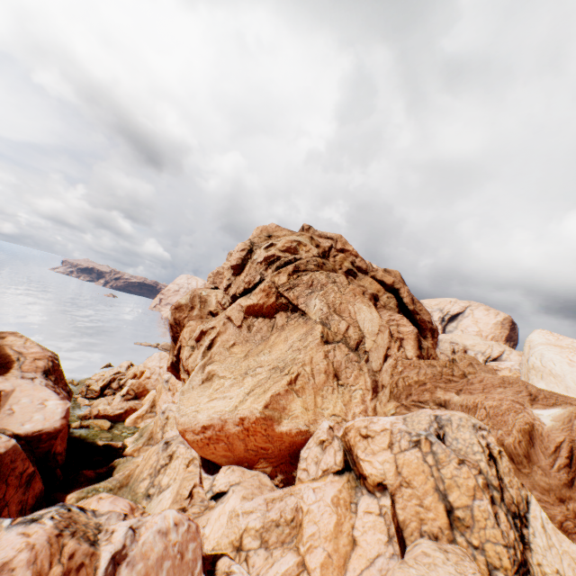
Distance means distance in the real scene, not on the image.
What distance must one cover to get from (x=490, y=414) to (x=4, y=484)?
3422 cm

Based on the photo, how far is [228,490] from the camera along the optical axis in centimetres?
2081

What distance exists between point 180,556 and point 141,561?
73.1 inches

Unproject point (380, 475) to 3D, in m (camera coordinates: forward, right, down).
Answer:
(17.84, 5.72, 11.63)

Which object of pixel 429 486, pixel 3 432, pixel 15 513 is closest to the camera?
pixel 429 486

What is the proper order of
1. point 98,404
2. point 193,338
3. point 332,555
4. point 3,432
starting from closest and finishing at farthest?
point 332,555 → point 3,432 → point 193,338 → point 98,404

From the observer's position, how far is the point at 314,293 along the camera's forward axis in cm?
3069

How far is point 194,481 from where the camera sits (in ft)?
72.7

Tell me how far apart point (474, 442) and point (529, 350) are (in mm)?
22459

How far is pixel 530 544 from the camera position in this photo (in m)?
16.1

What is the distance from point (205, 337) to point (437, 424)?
21.3 metres

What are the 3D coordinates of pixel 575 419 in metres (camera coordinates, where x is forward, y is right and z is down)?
(18.19, 18.16, 8.33)

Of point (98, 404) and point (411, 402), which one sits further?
point (98, 404)

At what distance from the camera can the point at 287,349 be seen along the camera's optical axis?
88.3 ft

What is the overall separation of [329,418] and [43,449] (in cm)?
2487

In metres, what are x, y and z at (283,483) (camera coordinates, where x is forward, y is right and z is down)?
(23.06, -0.40, 15.68)

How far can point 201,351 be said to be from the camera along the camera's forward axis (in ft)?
93.3

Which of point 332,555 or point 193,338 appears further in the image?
point 193,338

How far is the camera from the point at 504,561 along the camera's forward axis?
48.5 feet

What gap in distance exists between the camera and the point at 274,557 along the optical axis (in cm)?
1517

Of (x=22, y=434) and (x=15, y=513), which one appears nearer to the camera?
(x=15, y=513)

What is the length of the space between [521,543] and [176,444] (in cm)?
2501

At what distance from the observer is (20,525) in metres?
10.6
